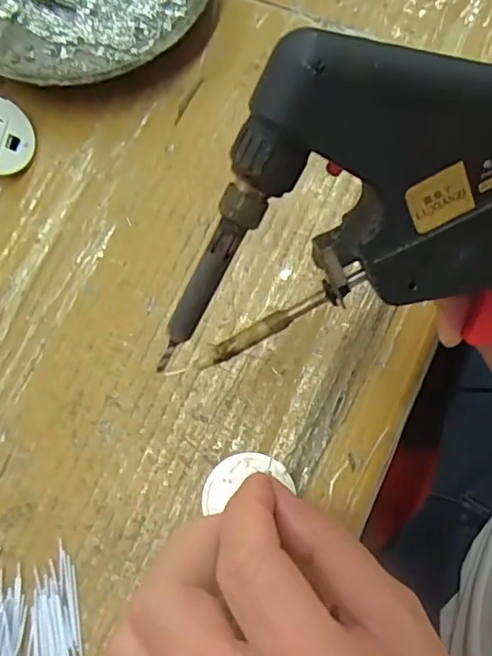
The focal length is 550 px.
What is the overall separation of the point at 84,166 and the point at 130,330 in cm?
8.7

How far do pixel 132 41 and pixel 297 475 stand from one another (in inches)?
9.06

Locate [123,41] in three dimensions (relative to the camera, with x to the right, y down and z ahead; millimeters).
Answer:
(-61, -142, 296)

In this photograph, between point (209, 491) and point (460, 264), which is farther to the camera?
point (209, 491)

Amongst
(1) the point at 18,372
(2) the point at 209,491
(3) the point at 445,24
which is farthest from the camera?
(3) the point at 445,24

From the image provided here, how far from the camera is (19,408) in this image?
0.251 m

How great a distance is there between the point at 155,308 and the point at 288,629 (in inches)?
6.05

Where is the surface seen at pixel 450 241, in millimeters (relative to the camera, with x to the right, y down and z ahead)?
(58, -24, 156)

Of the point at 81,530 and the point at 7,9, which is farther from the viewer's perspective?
the point at 7,9

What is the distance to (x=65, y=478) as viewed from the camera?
0.787 feet

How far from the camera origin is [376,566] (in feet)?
0.600

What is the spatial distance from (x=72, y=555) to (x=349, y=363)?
144mm

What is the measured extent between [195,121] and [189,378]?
12.7 centimetres

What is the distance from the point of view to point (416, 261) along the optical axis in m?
0.158

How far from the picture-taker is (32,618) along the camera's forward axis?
0.223m

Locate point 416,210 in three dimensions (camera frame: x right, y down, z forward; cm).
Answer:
(4.7, -3.1, 15.1)

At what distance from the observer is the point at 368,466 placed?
0.227 metres

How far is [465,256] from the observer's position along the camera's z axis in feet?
0.522

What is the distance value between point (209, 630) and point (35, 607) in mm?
106

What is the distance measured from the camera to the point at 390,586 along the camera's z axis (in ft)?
0.589

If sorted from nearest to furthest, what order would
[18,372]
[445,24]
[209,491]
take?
1. [209,491]
2. [18,372]
3. [445,24]

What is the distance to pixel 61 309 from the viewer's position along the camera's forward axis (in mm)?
262

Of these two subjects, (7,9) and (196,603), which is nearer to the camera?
(196,603)
